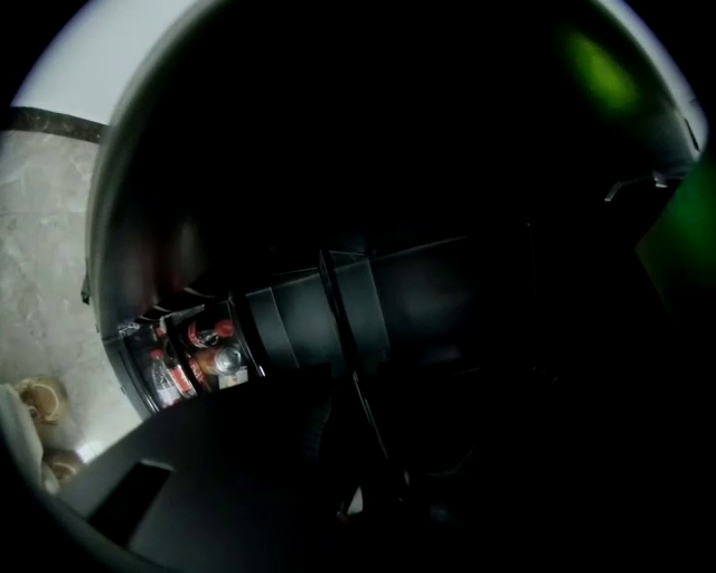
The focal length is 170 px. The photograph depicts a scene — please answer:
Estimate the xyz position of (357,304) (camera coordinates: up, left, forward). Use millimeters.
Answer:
(-37, 2, 313)

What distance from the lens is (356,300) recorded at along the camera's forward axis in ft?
1.026

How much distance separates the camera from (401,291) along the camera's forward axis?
30.2 centimetres

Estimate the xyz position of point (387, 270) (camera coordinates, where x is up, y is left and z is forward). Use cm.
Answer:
(2.7, -5.2, 29.9)

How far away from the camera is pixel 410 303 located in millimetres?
303

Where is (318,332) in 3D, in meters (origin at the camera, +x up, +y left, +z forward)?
(-0.092, 0.077, 0.312)

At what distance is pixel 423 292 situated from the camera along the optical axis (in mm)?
295

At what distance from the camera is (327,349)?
31.7 centimetres

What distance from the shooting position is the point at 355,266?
304 millimetres

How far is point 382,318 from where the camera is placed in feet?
1.037

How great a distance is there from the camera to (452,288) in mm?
284

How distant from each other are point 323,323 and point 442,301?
224 mm

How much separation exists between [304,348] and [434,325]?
26.1cm

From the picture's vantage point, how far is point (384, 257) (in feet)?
0.972

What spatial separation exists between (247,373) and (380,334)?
32.5 cm
